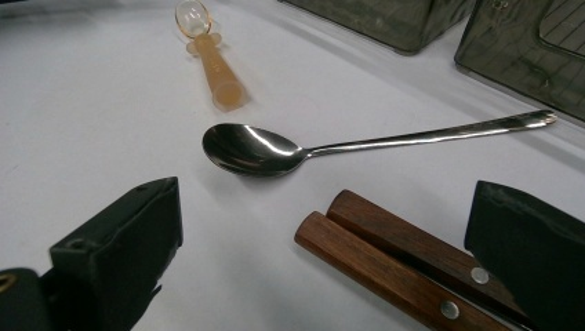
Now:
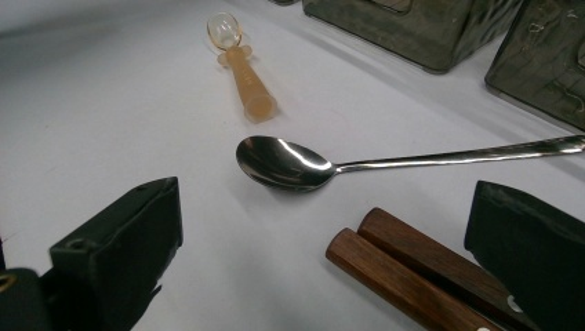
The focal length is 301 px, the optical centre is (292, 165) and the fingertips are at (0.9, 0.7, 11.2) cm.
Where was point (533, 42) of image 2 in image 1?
[499, 19]
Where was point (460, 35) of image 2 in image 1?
[427, 14]
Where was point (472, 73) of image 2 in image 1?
[442, 53]
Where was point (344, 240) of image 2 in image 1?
[312, 223]
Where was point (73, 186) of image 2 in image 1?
[38, 184]
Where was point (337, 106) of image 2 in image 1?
[308, 91]
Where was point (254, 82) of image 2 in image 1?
[222, 70]
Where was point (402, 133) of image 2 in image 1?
[372, 115]
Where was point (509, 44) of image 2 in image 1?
[476, 23]
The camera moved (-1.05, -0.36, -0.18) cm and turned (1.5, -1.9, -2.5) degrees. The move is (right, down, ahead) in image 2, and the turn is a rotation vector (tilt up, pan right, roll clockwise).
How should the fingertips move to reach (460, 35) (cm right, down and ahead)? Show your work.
Same point in image 1: (427, 14)
Lens distortion: small
Corrected for the turn = (427, 14) rotated by (-1.5, 1.9, 2.5) degrees = (444, 28)
Disparity in x = 444 − 460 = -16 px
Pixels from centre = 444 − 292 = 152 px
Depth = (focal length × move right − pixels from centre × move ahead) / disparity = (301 × (-1.05) − 152 × (-0.18)) / (-16) = (-316.05 − (-27.36)) / (-16) = -288.69 / (-16) = 18.0 cm
Right of the camera = (x − centre x) × depth / focal length = (460 − 292) × 18.0 / 301 = 10.0 cm
Down from the camera = (y − centre y) × depth / focal length = (35 − 165) × 18.0 / 301 = -7.8 cm
From the fingertips = (right, down, depth) − fingertips = (10.0, -7.8, 18.0) − (0.9, 0.7, 11.2) = (9.1, -8.5, 6.8) cm
Between the fingers? no
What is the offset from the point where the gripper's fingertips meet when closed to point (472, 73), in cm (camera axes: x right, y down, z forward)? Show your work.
Same point in image 1: (442, 53)
Lens distortion: small
Corrected for the turn = (442, 53) rotated by (-1.5, 1.9, 2.5) degrees = (458, 67)
Disparity in x = 458 − 472 = -14 px
Pixels from centre = 458 − 292 = 166 px
Depth = (focal length × move right − pixels from centre × move ahead) / disparity = (301 × (-1.05) − 166 × (-0.18)) / (-14) = (-316.05 − (-29.88)) / (-14) = -286.17 / (-14) = 20.4 cm
Right of the camera ≈ 12.4 cm
Down from the camera ≈ -6.3 cm
From the fingertips = (right, down, depth) − fingertips = (12.4, -6.3, 20.4) − (0.9, 0.7, 11.2) = (11.5, -7.0, 9.2) cm
Between the fingers? no
